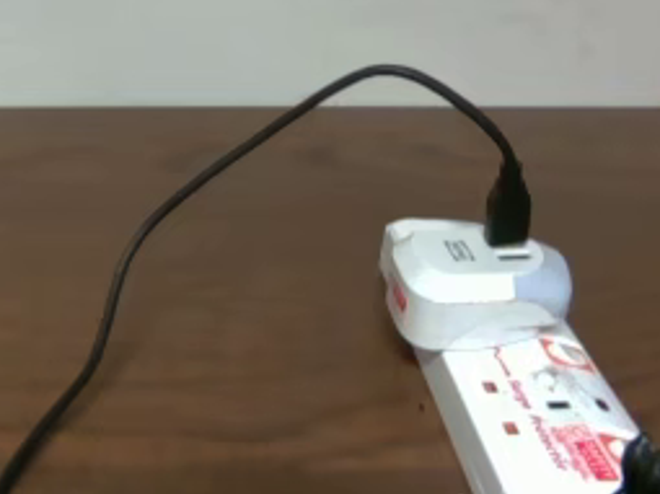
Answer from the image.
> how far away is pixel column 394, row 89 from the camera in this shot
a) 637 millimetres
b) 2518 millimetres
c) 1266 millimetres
a
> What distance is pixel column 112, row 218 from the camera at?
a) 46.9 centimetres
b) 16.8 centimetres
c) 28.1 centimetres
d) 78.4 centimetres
a
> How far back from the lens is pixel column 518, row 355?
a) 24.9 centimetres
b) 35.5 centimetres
b
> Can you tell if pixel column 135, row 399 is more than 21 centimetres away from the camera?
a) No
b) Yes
b
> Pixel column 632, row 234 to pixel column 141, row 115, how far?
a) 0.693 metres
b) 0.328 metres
b
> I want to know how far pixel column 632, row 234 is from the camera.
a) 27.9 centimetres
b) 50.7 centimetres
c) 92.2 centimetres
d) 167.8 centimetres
b
